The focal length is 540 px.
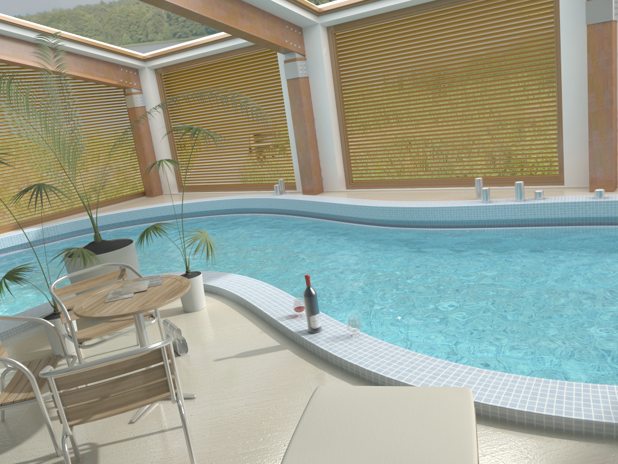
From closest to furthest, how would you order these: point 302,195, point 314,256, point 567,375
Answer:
point 567,375 < point 314,256 < point 302,195

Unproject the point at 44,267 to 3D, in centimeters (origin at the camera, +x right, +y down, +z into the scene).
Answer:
(-428, 57, 865)

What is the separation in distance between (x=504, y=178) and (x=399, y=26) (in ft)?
10.4

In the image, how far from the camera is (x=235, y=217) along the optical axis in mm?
10600

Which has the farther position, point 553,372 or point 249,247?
point 249,247

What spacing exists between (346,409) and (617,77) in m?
6.84

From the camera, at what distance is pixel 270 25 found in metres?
9.08

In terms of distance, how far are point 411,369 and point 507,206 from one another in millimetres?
4474

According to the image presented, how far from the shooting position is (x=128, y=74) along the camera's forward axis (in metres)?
12.6

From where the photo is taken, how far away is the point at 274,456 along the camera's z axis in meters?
2.73

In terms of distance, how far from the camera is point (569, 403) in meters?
2.69

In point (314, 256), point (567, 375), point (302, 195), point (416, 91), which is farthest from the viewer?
point (302, 195)

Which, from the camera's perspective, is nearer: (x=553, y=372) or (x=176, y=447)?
(x=176, y=447)

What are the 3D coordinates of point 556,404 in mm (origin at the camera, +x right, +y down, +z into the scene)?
(1243, 867, 2693)

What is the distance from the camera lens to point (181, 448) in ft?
9.51

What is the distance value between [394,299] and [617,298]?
1.93 meters

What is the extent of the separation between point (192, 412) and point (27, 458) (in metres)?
0.92

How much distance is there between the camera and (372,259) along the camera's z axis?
663 cm

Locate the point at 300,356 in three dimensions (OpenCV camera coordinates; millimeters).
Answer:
(-57, 875, 3775)

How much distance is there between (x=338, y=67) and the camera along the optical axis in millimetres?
9854

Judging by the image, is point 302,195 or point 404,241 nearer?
point 404,241

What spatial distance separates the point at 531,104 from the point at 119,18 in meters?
13.8

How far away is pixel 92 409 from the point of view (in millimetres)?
2522
